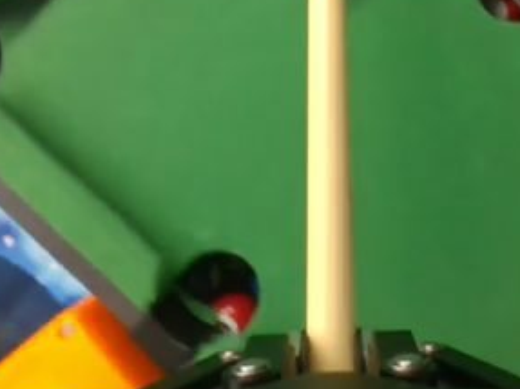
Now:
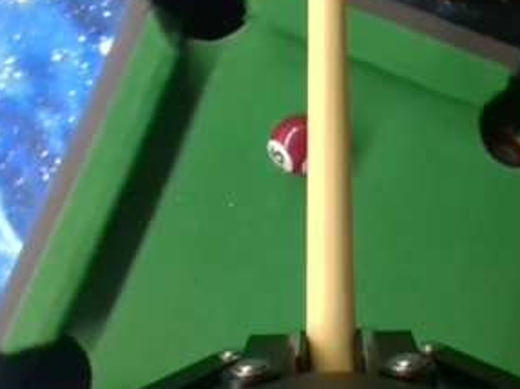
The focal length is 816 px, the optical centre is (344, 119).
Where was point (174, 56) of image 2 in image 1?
out of view
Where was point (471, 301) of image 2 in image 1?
[401, 135]
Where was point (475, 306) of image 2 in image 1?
[402, 142]
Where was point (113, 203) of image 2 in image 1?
out of view
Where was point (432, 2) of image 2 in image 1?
out of view
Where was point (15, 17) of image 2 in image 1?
out of view
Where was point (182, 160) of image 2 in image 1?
out of view
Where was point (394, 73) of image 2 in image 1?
out of view
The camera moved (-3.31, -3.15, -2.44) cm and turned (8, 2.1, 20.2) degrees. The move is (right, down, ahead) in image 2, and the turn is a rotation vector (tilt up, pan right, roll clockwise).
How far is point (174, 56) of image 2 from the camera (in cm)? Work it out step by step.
In image 1: out of view, so can't triangulate
Depth ≈ 33.8 cm
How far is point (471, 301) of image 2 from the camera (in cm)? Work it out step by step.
In image 1: (401, 135)
Lens distortion: small
Corrected for the turn = (401, 135) rotated by (-8, -2.1, -20.2) degrees = (394, 232)
Shift in x = 394 - 471 = -77 px
Pixels from centre = 394 - 344 = 50 px
Depth = (focal length · move right - pixels from centre · move ahead) / shift = (816 · (-3.31) - 50 · (-2.44)) / (-77) = (-2700.96 - (-122)) / (-77) = -2578.96 / (-77) = 33.5 cm
